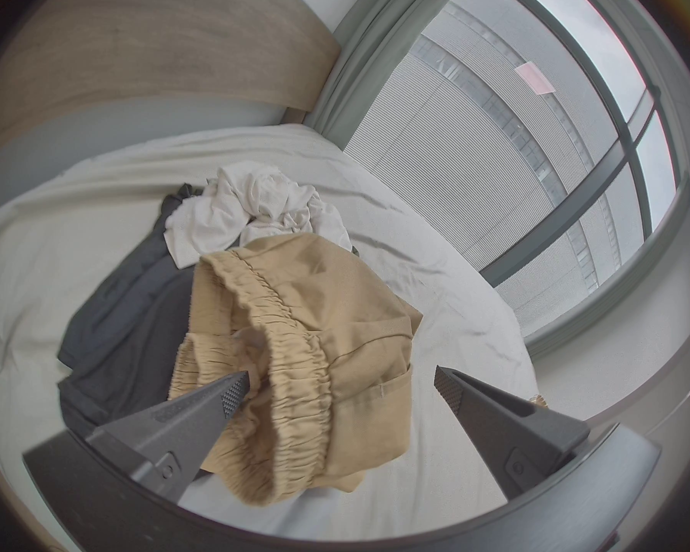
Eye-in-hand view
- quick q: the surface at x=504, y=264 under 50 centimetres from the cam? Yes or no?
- no
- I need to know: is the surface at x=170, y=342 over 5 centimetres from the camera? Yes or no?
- yes
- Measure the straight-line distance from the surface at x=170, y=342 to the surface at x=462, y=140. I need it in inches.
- 55 inches
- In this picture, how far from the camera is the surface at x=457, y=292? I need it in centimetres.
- 68 centimetres
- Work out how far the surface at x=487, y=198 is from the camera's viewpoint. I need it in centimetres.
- 106 centimetres
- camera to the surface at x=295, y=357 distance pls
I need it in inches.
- 4 inches
